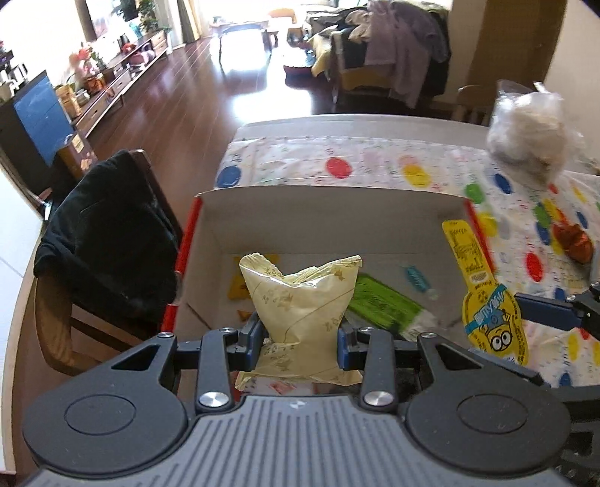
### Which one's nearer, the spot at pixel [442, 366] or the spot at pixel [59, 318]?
the spot at pixel [442, 366]

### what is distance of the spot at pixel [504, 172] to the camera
427 mm

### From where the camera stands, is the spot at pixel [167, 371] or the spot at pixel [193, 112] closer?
the spot at pixel [167, 371]

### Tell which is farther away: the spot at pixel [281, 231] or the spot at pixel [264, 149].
the spot at pixel [264, 149]

